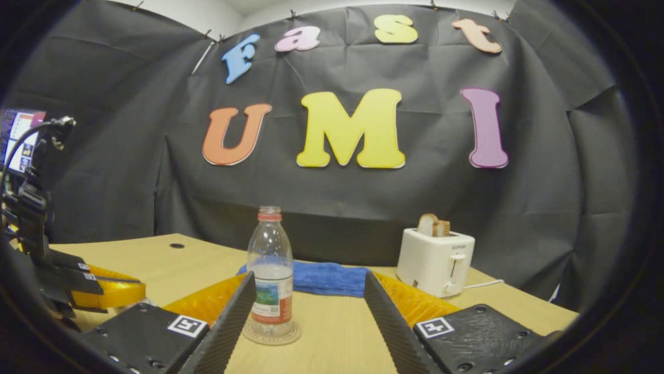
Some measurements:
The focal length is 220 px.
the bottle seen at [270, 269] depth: 236 millimeters.
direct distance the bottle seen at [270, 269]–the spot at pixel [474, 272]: 620 millimeters.
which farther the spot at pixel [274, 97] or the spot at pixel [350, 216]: The spot at pixel [274, 97].
